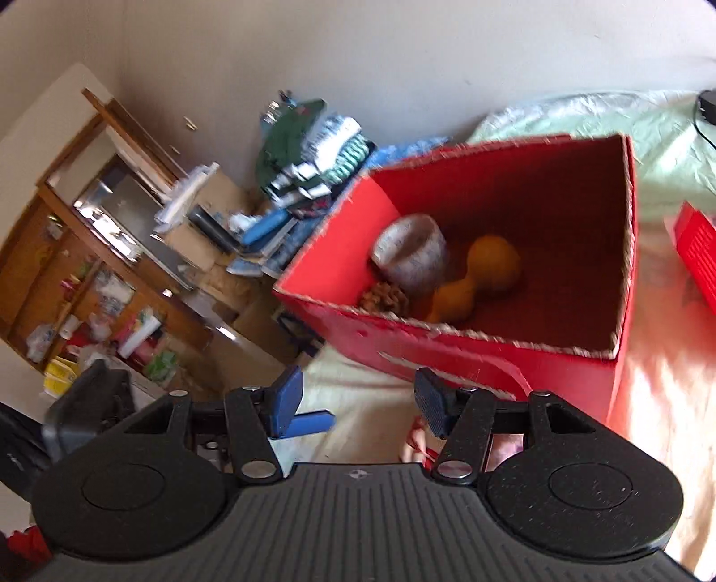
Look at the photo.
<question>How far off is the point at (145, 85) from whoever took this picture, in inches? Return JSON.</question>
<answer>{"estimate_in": 50.6}</answer>
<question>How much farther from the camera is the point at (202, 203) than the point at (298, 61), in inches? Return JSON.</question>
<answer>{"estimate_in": 14.9}</answer>
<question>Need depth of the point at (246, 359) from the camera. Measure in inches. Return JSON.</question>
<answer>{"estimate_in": 77.4}</answer>
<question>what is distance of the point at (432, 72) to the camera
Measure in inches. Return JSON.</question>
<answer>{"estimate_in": 23.2}</answer>
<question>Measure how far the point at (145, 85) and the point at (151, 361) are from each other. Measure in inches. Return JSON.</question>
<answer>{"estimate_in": 65.6}</answer>
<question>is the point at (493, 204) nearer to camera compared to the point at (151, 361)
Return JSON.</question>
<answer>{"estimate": true}</answer>
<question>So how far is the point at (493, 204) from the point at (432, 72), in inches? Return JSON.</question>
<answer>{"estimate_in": 18.5}</answer>
